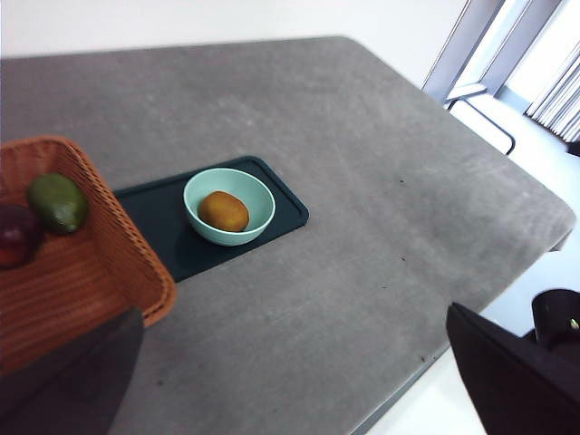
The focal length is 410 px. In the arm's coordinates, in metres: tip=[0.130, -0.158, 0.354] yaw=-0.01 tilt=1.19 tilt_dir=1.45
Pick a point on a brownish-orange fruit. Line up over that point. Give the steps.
Brownish-orange fruit: pixel (224, 211)
Going straight down, the gripper lands: below the picture
Error right in the picture ≈ -0.026 m
Error up in the picture ≈ 0.329 m
Picture right, in the arm's axes = (cos(yaw), sin(yaw)) = (cos(-0.01), sin(-0.01)) = (1.000, -0.010)
Picture up, in the arm's axes = (-sin(yaw), cos(yaw)) = (0.010, 1.000)
Move = error right × picture right + error up × picture up = -0.026 × (1.000, -0.010) + 0.329 × (0.010, 1.000) = (-0.023, 0.329) m
Goal = tip + move = (0.130, -0.158) + (-0.023, 0.329) = (0.107, 0.171) m
Length of the move = √((-0.023)² + 0.329²) = 0.330 m
Lined up already (within 0.02 m)? 0.330 ≥ 0.02, so no
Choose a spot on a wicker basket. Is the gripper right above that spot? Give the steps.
Wicker basket: pixel (54, 290)
Going straight down, the gripper lands: below the picture
Error right in the picture ≈ -0.185 m
Error up in the picture ≈ 0.199 m
Picture right, in the arm's axes = (cos(yaw), sin(yaw)) = (cos(-0.01), sin(-0.01)) = (1.000, -0.010)
Picture up, in the arm's axes = (-sin(yaw), cos(yaw)) = (0.010, 1.000)
Move = error right × picture right + error up × picture up = -0.185 × (1.000, -0.010) + 0.199 × (0.010, 1.000) = (-0.183, 0.201) m
Goal = tip + move = (0.130, -0.158) + (-0.183, 0.201) = (-0.053, 0.043) m
Length of the move = √((-0.183)² + 0.201²) = 0.272 m
Lined up (within 0.02 m)? 0.272 ≥ 0.02, so no
